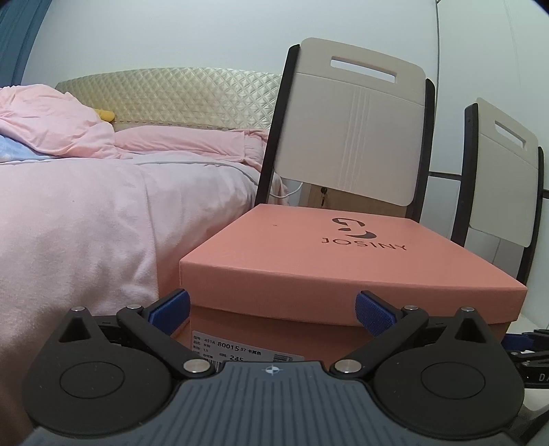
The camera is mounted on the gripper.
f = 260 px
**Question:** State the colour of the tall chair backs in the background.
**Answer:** The chair backs are light grey with black edges.

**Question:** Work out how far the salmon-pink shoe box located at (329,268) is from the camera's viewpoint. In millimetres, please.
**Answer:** Around 174 millimeters

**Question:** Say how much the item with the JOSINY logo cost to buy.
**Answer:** The photo can't show what it cost, so I can't tell.

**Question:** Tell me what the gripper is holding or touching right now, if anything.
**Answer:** It doesn't appear to hold anything.

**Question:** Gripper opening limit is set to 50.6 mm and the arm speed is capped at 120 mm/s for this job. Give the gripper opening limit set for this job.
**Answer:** 50.6 mm

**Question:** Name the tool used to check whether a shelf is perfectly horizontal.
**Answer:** A spirit level

